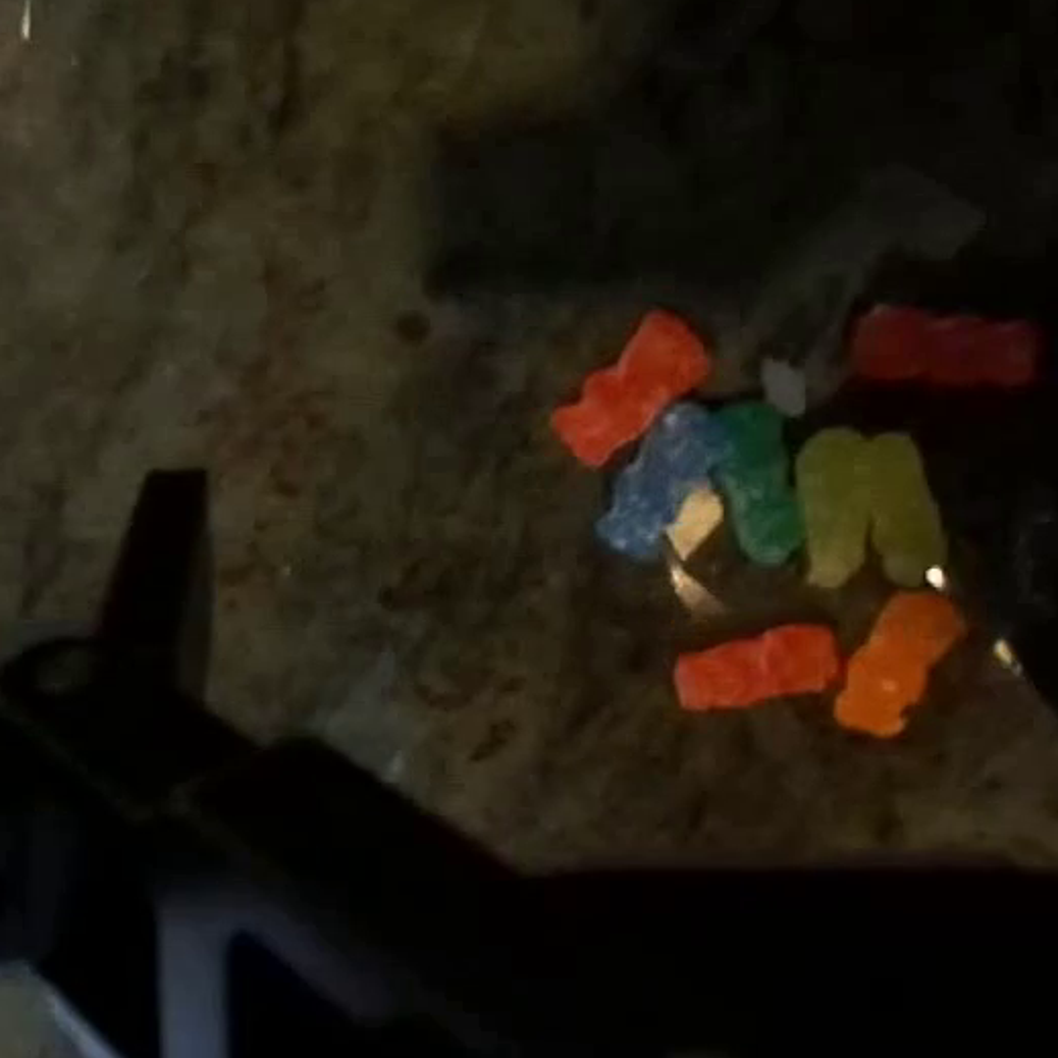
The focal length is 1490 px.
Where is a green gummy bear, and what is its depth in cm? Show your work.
Pixel: (755, 490)
Endpoints: (739, 402), (772, 566)
Apparent span = sqrt((772 - 739)**2 + (566 - 402)**2) = 167 px
True span ~ 3.0 cm
Distance from the camera = focal length * true span / apparent span = 1490 * 3.0 / 167 = 26.8 cm
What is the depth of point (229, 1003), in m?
0.099
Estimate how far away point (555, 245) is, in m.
0.248
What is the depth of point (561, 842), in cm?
28.8
